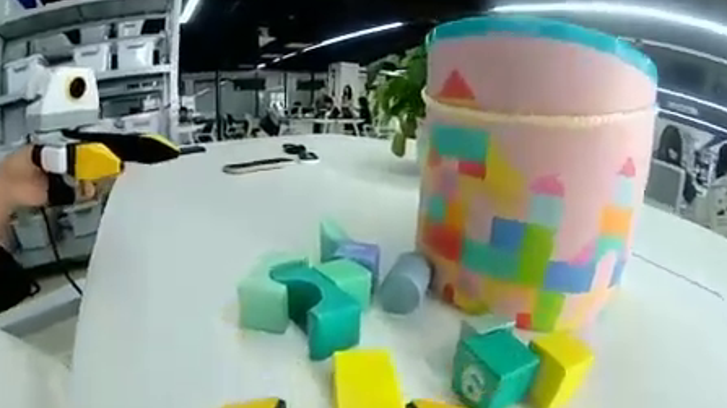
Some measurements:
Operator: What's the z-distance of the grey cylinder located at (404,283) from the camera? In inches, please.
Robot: ~8.7 inches
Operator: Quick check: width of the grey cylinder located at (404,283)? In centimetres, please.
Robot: ~3.0 centimetres
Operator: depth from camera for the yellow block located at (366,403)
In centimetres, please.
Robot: ~13.4 centimetres
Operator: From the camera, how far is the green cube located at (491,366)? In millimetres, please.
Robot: ~136 millimetres
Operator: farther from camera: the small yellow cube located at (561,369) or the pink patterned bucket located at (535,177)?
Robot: the pink patterned bucket
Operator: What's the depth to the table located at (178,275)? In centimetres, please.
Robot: ~27.4 centimetres
